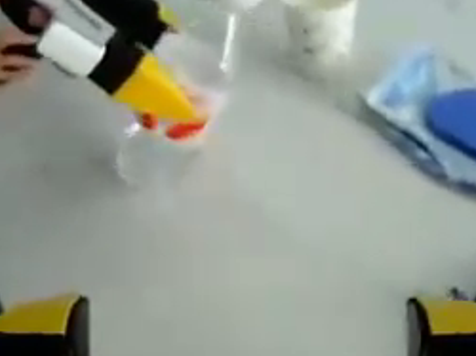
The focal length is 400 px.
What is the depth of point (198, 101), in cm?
23.8
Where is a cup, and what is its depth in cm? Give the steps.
Position in the image: (313, 33)
Edges: (288, 29), (355, 16)
Span in the image = √((355 − 288)² + (29 − 16)²) = 68 px
True span ≈ 6.2 cm
Depth = focal length × true span ÷ span in the image = 400 × 6.2 ÷ 68 = 36.5 cm
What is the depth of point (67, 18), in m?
0.18
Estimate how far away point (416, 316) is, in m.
0.09
